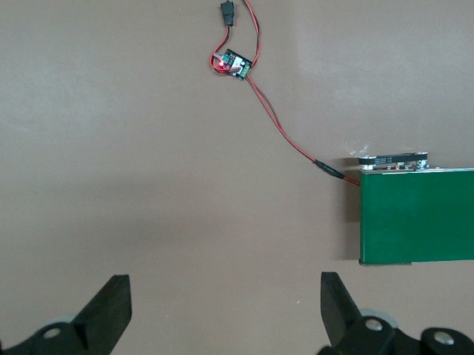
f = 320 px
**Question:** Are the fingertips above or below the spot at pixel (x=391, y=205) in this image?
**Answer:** The fingertips appear below the spot at pixel (x=391, y=205) in the image.

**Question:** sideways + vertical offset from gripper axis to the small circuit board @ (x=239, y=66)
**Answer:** Move the gripper 0.5 centimetres to the left and 18.5 centimetres up.

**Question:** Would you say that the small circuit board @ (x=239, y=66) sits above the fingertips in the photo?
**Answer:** Yes.

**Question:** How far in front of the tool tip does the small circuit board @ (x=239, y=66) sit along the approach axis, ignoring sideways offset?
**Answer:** 39.6 centimetres along the approach axis.

